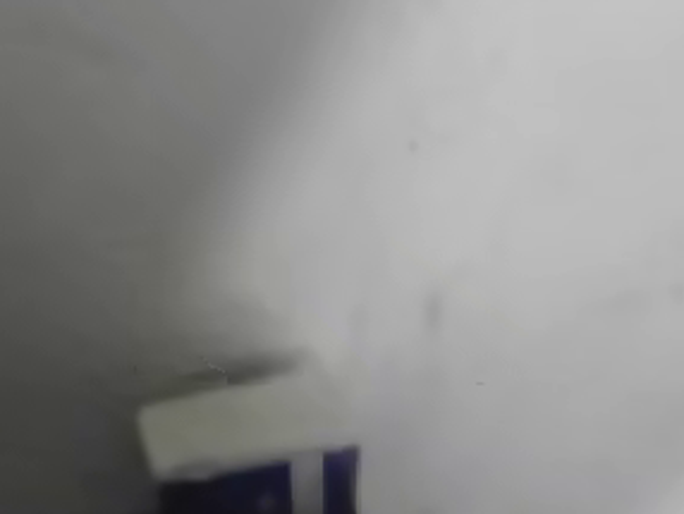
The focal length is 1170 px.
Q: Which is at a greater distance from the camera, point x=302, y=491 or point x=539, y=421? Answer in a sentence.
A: My answer is point x=539, y=421.
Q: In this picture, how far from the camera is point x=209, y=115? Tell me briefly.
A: Somewhere near 11.5 cm.
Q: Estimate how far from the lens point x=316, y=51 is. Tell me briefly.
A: Approximately 11.6 cm.
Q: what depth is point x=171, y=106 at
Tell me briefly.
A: Roughly 11.3 cm.
